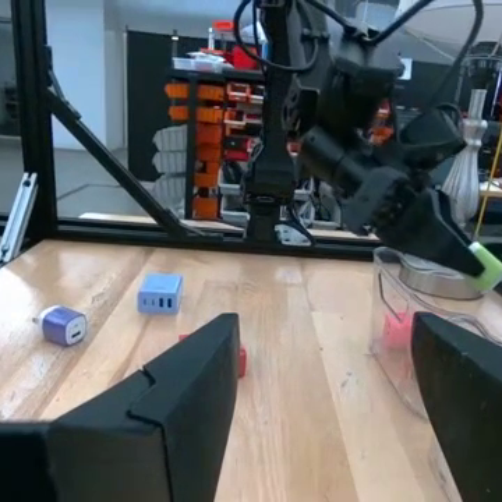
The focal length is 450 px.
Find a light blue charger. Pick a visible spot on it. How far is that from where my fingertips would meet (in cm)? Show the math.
Where the fingertips would meet: pixel (325, 329), depth ≈ 10.9 cm
Light blue charger: pixel (159, 293), depth ≈ 51.5 cm
Forward = object depth − fingertip depth = 51.5 − 10.9 = 40.6 cm
Right of the fingertips ≈ -14.9 cm
Down from the fingertips ≈ 2.8 cm
Distance = √(forward² + right² + down²) = √(40.6² + (-14.9)² + 2.8²) = 43.3 cm
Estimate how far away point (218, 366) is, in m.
0.083
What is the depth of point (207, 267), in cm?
67.9
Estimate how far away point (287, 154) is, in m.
0.701
